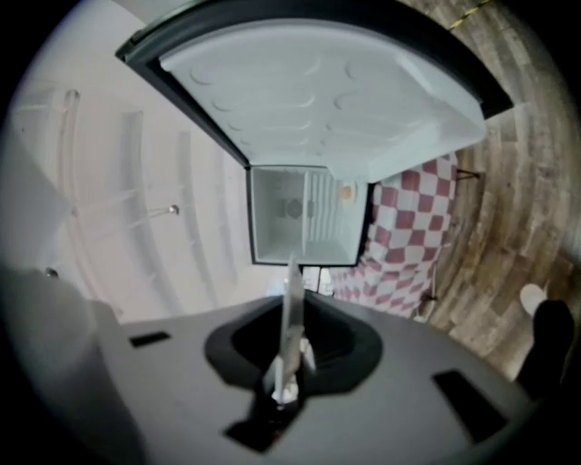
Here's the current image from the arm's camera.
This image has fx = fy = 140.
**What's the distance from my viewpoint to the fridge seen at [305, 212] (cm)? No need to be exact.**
67 cm.

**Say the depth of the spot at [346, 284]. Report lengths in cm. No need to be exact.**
72 cm.

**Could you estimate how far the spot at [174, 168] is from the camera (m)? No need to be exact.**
2.33 m.

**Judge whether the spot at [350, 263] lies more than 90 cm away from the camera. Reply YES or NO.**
NO.

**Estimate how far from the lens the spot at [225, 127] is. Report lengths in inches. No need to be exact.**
8 in.

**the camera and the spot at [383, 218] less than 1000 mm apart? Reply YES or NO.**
YES.

